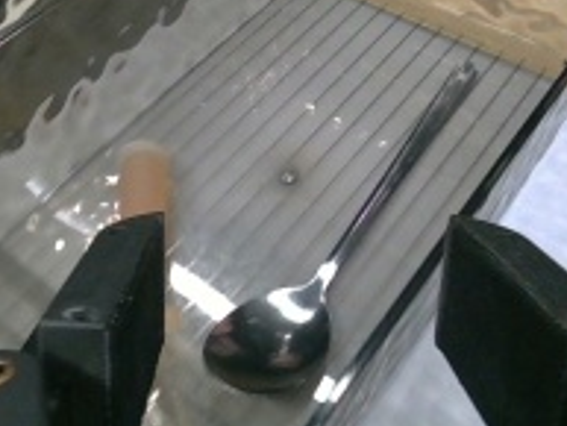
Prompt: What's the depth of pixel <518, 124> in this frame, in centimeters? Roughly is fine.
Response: 28 cm.

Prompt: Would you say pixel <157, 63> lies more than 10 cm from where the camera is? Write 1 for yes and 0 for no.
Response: 1

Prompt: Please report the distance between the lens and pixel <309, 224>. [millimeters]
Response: 247 mm.

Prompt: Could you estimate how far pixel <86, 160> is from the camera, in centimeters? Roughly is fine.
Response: 27 cm.

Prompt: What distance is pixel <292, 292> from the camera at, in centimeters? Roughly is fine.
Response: 22 cm.

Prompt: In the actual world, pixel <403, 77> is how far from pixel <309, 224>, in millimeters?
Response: 91 mm.

